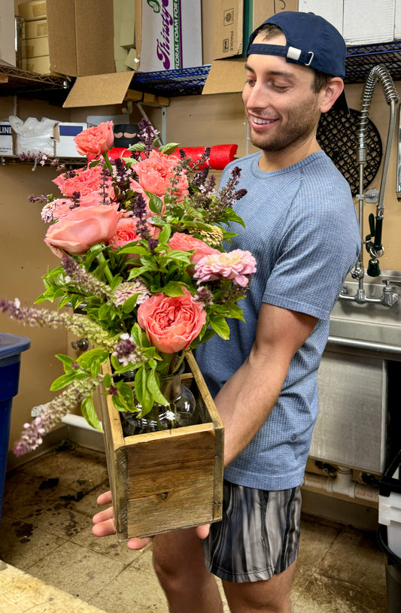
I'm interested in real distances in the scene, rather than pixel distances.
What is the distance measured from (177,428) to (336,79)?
799 mm

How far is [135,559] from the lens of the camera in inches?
85.9

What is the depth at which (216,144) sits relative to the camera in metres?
2.55

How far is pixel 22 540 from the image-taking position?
7.51 feet

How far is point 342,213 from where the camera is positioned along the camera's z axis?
105cm

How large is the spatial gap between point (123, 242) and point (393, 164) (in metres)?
1.66

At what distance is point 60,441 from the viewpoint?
311 centimetres

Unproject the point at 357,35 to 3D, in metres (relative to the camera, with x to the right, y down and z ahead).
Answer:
(0.50, -0.86, 1.74)

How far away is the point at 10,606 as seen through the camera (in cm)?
85

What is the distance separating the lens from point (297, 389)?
1.19 meters

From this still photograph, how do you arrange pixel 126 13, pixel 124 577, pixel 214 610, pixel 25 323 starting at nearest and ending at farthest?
pixel 25 323 → pixel 214 610 → pixel 124 577 → pixel 126 13

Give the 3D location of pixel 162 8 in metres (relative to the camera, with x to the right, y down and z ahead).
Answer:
(-0.16, -1.23, 2.27)

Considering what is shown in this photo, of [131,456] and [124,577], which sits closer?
[131,456]

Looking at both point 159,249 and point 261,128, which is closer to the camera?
point 159,249

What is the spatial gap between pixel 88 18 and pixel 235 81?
2.71 feet

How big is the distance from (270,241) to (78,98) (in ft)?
5.05

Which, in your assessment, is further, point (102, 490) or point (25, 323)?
point (102, 490)

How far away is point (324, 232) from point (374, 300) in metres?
1.14

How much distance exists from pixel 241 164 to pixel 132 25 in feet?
4.80

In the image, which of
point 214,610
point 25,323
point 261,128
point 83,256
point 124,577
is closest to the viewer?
point 25,323

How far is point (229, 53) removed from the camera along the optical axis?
2.03 m

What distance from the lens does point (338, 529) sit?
93.8 inches

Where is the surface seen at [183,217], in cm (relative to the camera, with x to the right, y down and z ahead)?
(-3, -13, 83)
